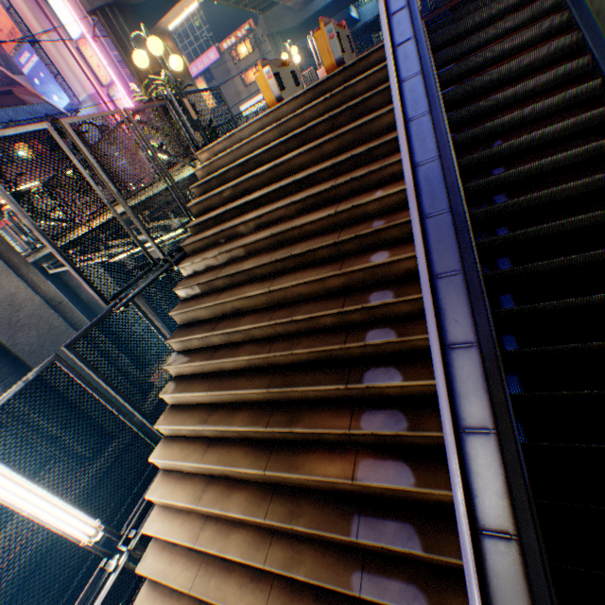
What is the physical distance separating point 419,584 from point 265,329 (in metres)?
2.87

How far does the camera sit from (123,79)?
28.8 metres

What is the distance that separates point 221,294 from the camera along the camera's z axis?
4.61 metres

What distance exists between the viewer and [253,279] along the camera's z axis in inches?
177

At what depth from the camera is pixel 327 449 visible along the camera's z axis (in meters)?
3.18

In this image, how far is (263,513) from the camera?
3.22m

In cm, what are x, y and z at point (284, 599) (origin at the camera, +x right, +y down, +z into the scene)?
(-18, 291, 296)

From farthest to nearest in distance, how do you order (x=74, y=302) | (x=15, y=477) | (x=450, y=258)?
(x=74, y=302), (x=15, y=477), (x=450, y=258)

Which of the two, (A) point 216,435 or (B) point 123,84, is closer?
(A) point 216,435

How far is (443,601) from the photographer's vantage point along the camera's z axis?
2326mm

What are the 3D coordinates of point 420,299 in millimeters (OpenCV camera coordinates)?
(1186, -33, 3049)

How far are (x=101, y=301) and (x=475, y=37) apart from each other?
632 centimetres

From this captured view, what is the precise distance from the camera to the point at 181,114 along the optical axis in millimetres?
6465

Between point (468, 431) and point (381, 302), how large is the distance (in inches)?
58.7

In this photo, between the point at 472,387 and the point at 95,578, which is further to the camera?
the point at 95,578

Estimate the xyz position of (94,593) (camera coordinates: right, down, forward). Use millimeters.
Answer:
(-2534, 3534, 3678)

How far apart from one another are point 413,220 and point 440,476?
2170mm

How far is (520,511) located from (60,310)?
1237 cm

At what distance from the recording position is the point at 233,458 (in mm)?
3623

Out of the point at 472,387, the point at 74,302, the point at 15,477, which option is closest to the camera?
the point at 472,387

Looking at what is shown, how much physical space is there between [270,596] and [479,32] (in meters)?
7.14

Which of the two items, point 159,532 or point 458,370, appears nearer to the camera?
point 458,370

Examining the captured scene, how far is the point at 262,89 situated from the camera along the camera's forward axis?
793 centimetres
